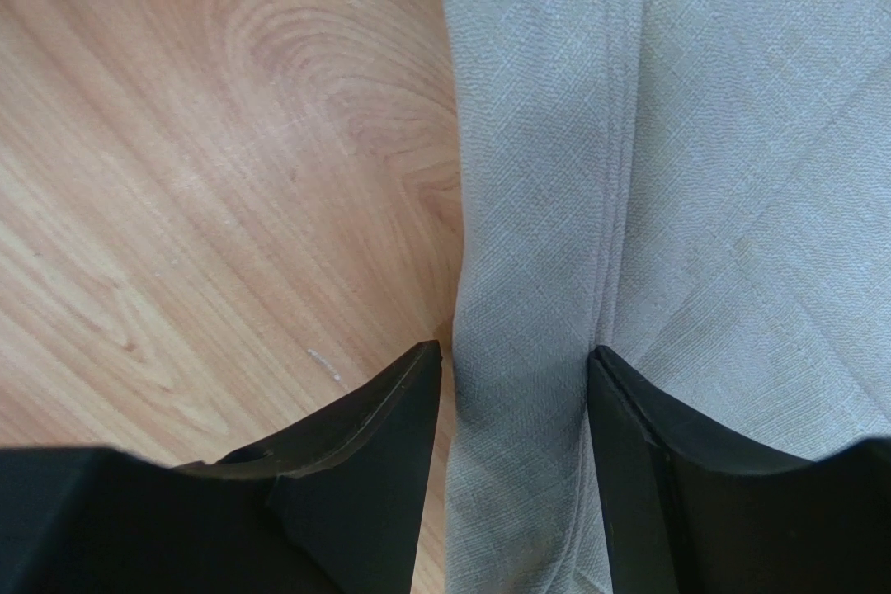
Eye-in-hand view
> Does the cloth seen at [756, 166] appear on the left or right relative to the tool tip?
For the cloth, it's right.
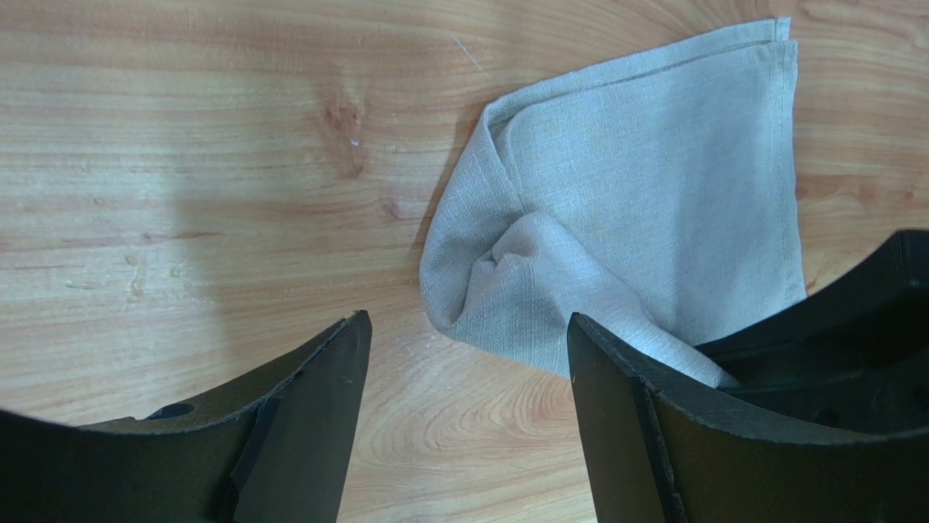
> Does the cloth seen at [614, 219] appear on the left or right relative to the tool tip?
For the cloth, it's right.
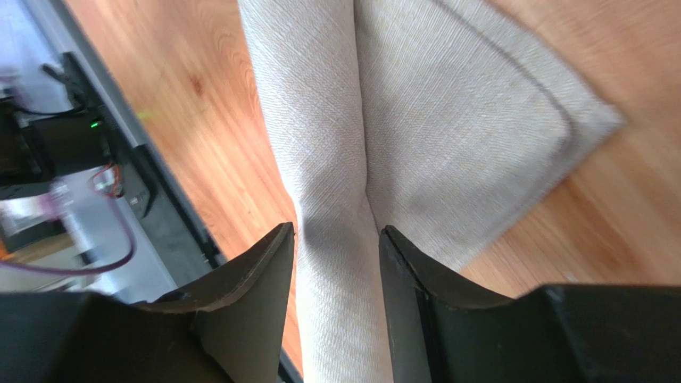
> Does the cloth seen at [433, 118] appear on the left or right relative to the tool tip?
For the cloth, it's right.
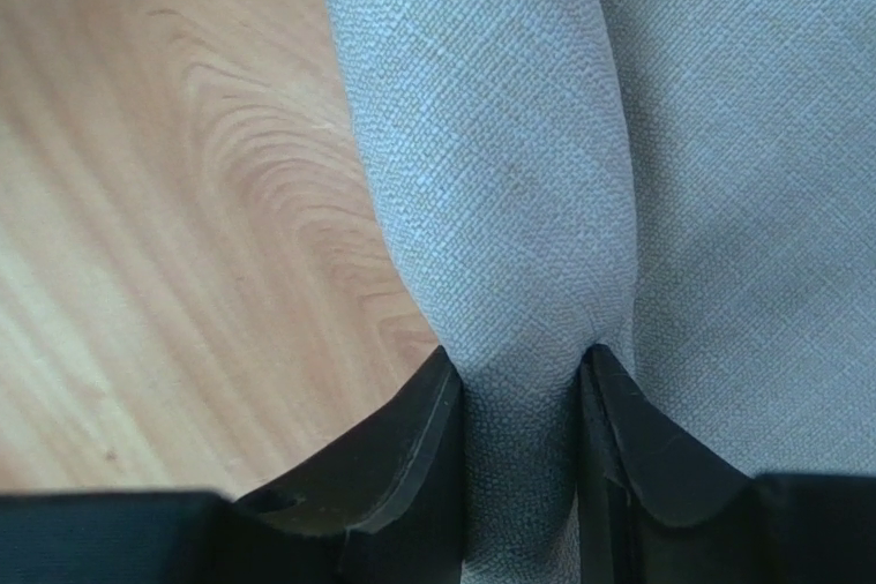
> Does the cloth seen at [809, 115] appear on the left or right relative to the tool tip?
For the cloth, it's right.
